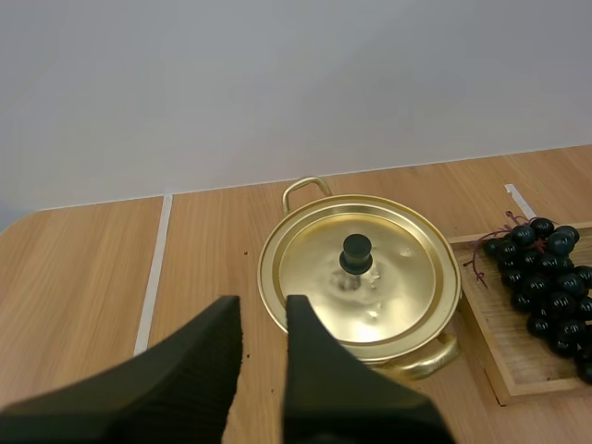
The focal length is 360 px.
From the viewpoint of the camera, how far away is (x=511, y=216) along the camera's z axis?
0.427 meters

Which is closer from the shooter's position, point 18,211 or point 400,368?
point 400,368

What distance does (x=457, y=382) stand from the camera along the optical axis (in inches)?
12.21

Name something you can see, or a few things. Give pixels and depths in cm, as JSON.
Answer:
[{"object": "knob", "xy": [356, 252], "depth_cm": 28.9}]

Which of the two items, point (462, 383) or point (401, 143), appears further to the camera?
point (401, 143)

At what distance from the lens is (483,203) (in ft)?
1.465

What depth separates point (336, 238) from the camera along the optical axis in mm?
332

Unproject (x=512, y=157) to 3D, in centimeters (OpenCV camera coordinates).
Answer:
(29.5, -8.7, 50.0)

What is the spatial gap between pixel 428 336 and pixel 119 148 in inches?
15.58

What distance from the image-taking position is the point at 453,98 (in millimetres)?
429

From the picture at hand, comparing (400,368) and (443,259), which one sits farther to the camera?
(443,259)

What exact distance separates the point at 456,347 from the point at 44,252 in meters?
0.470

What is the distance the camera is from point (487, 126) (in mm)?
466

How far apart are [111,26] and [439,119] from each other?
1.228ft

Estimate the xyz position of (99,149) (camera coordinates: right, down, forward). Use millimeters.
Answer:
(-244, -85, 429)

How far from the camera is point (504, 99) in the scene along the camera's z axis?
17.26 inches

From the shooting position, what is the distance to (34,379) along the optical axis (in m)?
0.336

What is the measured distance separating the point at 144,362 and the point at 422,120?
1.455 feet
